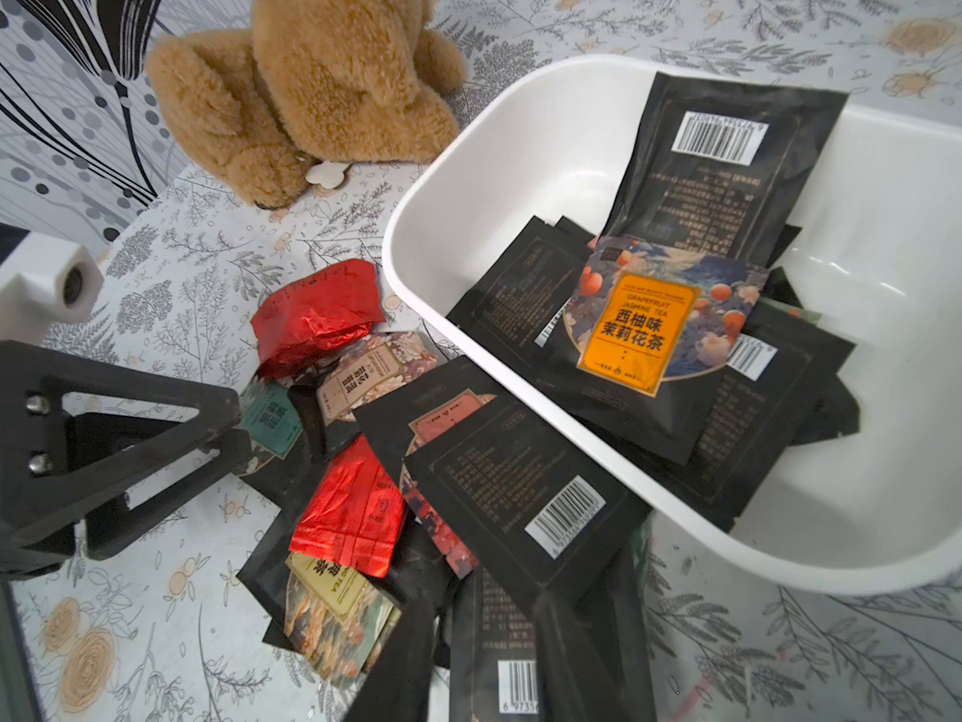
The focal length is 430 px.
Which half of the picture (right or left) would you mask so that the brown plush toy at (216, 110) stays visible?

right

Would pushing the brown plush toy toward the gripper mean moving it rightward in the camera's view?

yes

